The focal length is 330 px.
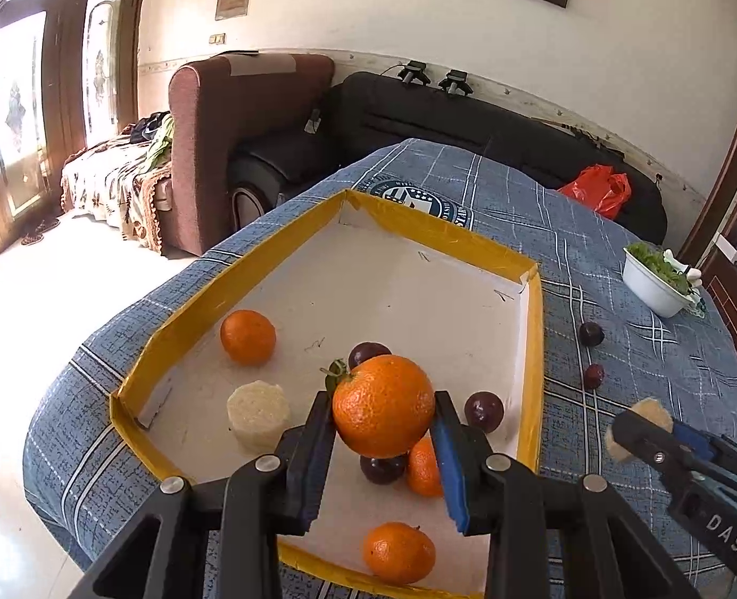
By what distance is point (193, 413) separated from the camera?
17.4 cm

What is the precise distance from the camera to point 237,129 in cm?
116.6

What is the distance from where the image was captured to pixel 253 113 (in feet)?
3.89

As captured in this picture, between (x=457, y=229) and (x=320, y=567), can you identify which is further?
(x=457, y=229)

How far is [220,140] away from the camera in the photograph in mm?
1123

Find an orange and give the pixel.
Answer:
(383,405)

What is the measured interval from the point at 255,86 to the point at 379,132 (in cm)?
63.5

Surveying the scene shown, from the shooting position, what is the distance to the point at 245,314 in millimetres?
201

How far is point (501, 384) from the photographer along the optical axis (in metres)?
0.24

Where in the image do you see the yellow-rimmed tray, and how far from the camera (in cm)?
[533,361], 21.7 cm

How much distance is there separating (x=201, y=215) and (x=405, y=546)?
1458 millimetres

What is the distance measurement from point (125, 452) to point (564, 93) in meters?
1.95

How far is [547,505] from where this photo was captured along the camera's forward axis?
5.8 cm

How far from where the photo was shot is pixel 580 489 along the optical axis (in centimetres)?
5.7

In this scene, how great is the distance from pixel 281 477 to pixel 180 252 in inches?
66.49

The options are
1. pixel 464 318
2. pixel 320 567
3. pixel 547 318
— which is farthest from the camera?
pixel 547 318

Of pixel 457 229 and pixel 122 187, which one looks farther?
pixel 122 187

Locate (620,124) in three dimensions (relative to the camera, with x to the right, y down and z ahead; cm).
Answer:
(130.8, -95.2, 115.9)

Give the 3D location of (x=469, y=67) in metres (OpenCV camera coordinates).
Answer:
(0.508, -1.220, 1.338)
